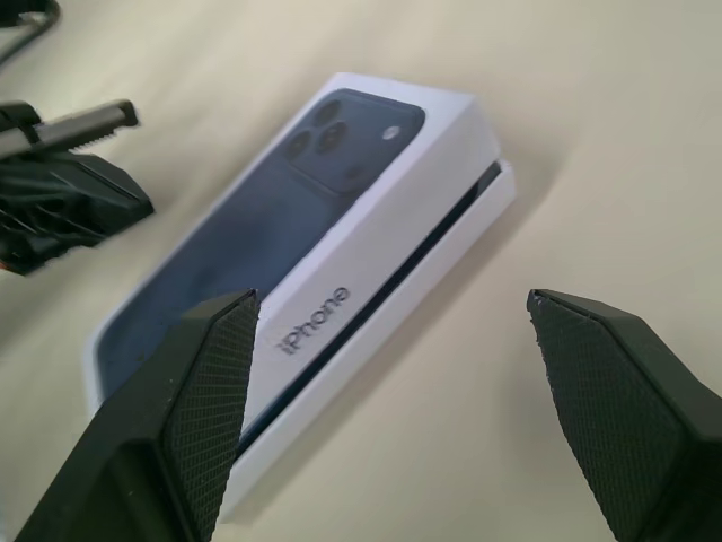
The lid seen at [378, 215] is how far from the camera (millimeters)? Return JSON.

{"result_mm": 140}

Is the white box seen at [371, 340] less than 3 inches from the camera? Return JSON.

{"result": false}

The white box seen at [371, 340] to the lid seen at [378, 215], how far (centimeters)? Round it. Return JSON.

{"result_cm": 5}

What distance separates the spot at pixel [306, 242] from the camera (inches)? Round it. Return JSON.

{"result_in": 6}

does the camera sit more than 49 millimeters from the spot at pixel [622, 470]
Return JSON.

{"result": true}

